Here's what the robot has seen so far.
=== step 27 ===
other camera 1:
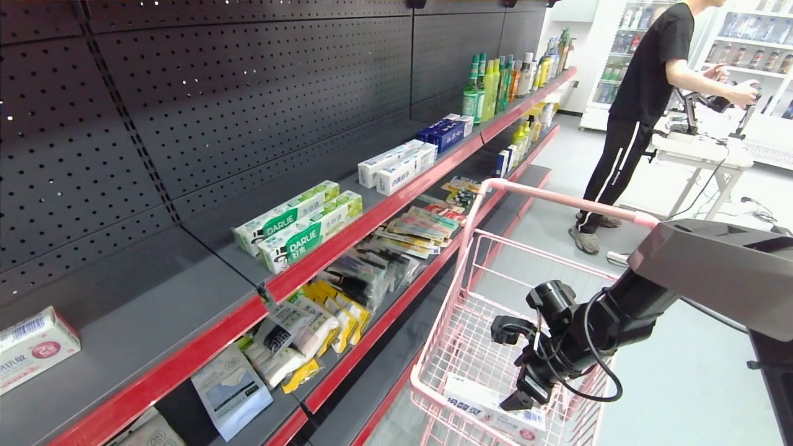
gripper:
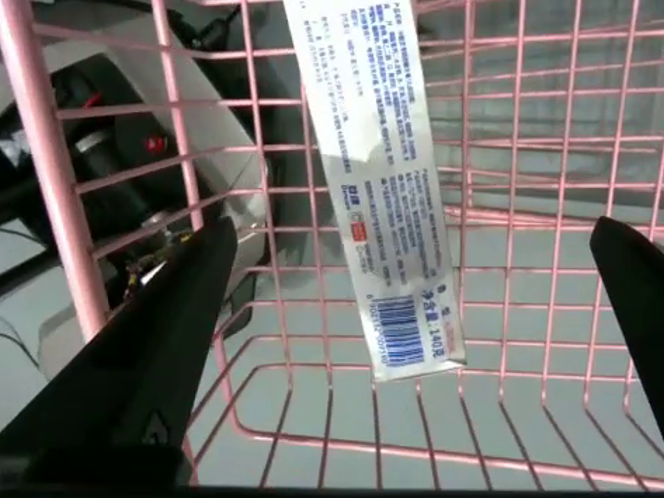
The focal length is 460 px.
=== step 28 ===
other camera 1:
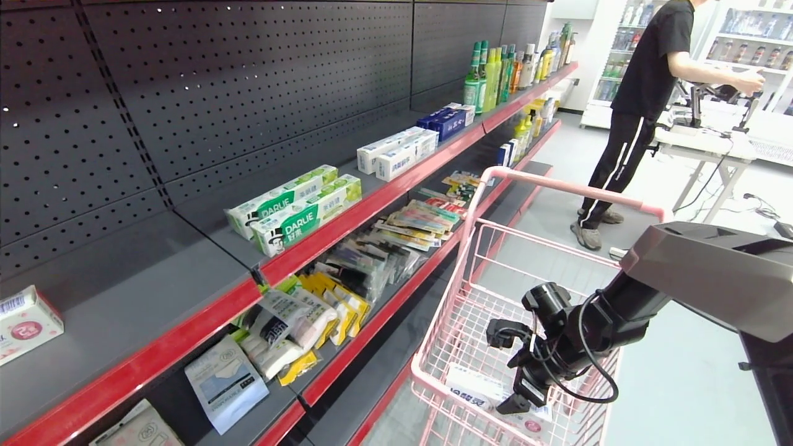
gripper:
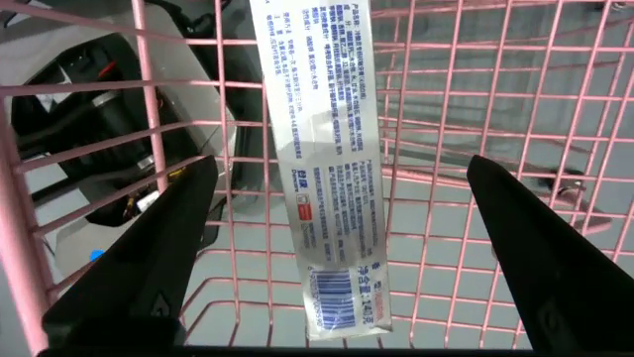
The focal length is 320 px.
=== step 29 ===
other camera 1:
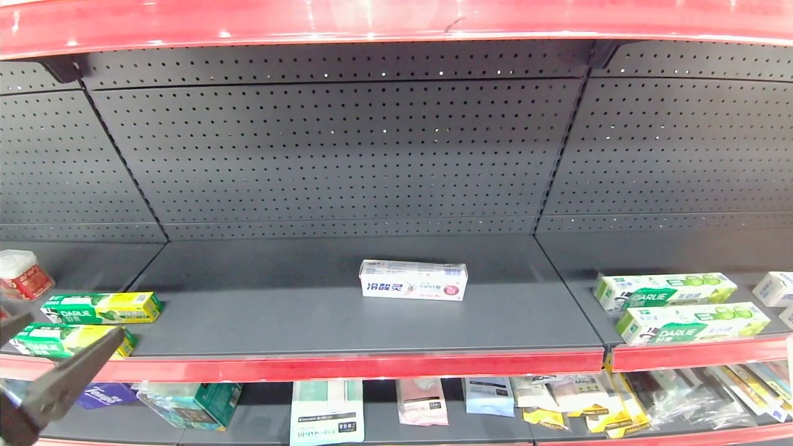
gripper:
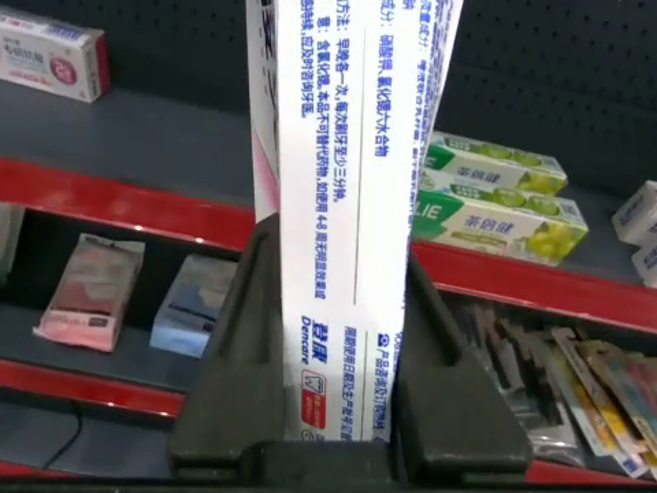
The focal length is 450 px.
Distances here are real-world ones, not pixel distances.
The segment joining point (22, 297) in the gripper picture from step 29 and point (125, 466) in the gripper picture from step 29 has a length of 473 millimetres.
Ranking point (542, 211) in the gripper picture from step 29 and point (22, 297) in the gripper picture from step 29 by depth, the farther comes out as point (22, 297) in the gripper picture from step 29.
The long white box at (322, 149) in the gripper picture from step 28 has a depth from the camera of 124 millimetres.
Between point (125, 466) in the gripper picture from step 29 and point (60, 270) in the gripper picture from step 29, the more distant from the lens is point (125, 466) in the gripper picture from step 29.
